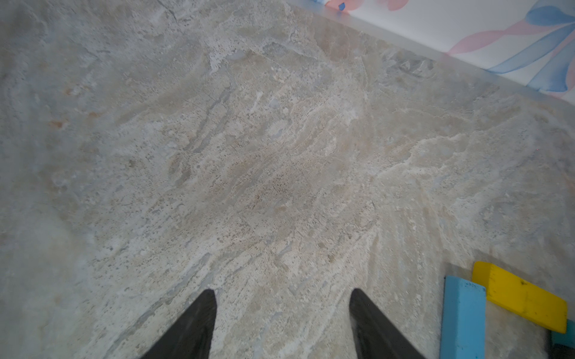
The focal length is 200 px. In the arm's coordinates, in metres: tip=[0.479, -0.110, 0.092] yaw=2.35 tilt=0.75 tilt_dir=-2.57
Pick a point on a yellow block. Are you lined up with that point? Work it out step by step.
Yellow block: at (512, 292)
Going straight down, the gripper lands at: (267, 272)
Offset right in the picture ≈ 0.230 m
Offset up in the picture ≈ -0.022 m
Picture right, in the arm's axes = (cos(yaw), sin(yaw)) = (cos(2.35), sin(2.35)) = (-0.703, 0.711)
Picture up, in the arm's axes = (-sin(yaw), cos(yaw)) = (-0.711, -0.703)
Move = offset right × picture right + offset up × picture up = 0.230 × (-0.703, 0.711) + (-0.022) × (-0.711, -0.703) = (-0.146, 0.179) m
New position = tip + move = (0.479, -0.110) + (-0.146, 0.179) = (0.333, 0.069) m
Distance to move = √((-0.146)² + 0.179²) = 0.231 m
Lined up (within 0.02 m)? 0.231 ≥ 0.02, so no
